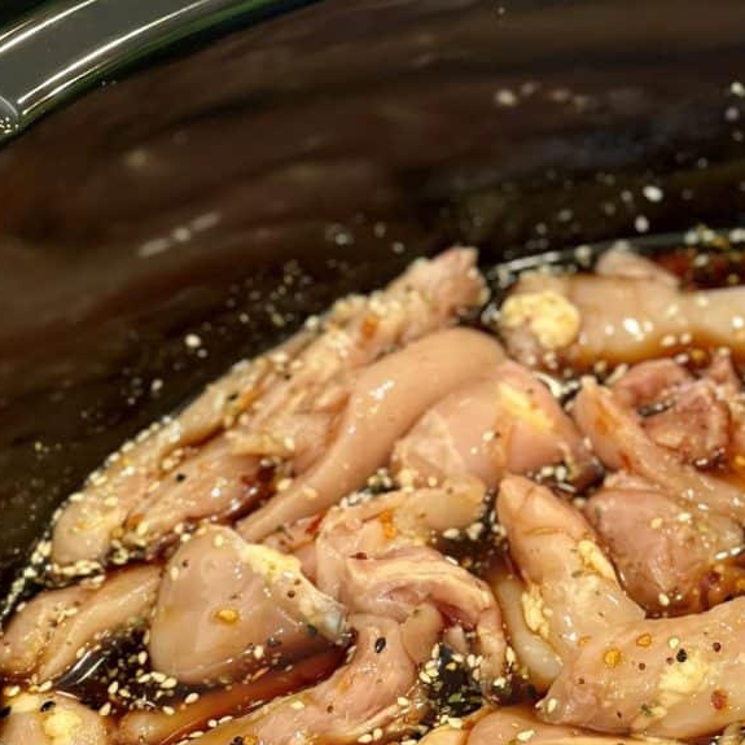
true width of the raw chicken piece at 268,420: 4.1 centimeters.
